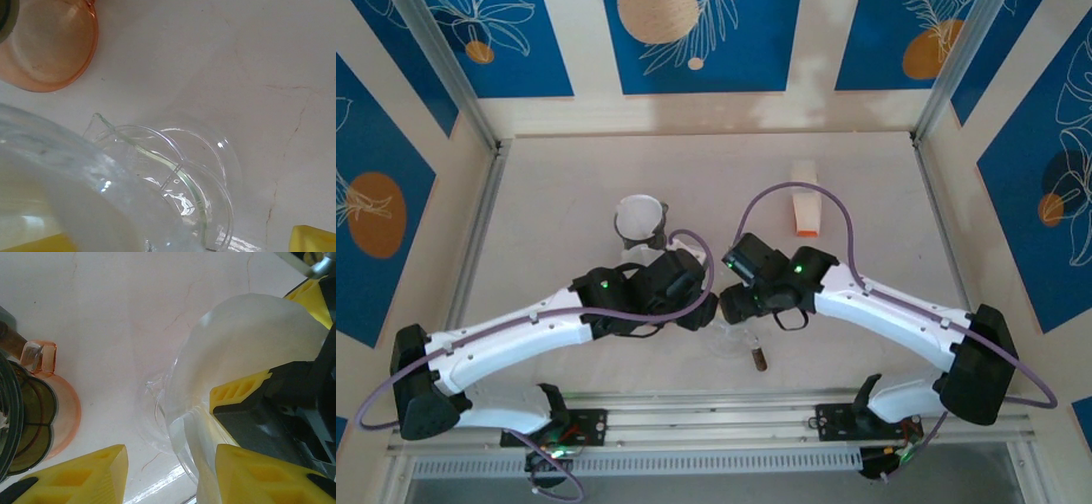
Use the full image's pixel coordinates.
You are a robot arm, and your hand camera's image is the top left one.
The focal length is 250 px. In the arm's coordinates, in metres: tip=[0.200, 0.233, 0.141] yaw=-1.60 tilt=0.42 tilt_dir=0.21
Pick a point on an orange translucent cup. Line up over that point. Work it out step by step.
Orange translucent cup: at (51, 42)
Where the gripper would land: (216, 175)
Error right in the picture ~ -0.143 m
Error up in the picture ~ 0.114 m
Picture right, in the arm's axes = (cos(yaw), sin(yaw)) = (cos(-1.60), sin(-1.60)) = (-0.029, -1.000)
Picture up, in the arm's axes = (-sin(yaw), cos(yaw)) = (1.000, -0.029)
Move = error right * picture right + error up * picture up = -0.143 * (-0.029, -1.000) + 0.114 * (1.000, -0.029) = (0.118, 0.140) m
New position = tip + move = (0.200, 0.233) + (0.118, 0.140) = (0.318, 0.373) m
Length of the move = sqrt(0.118**2 + 0.140**2) = 0.183 m
Lined up to begin with (within 0.02 m)? 0.183 >= 0.02, so no
